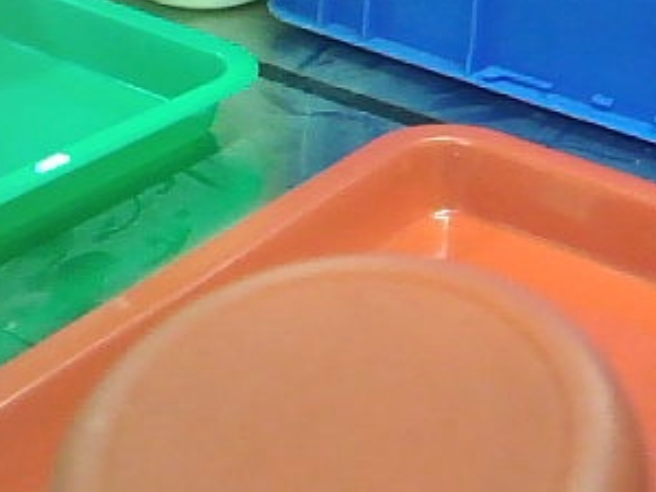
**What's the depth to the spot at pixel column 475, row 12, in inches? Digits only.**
20.5

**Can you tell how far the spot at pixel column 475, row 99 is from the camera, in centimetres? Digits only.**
53.6

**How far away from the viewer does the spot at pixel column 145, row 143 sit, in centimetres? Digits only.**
44.8

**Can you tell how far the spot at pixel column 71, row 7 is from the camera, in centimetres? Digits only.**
54.8

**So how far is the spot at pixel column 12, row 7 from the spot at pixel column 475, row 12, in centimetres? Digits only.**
23.6

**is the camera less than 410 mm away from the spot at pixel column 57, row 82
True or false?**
false

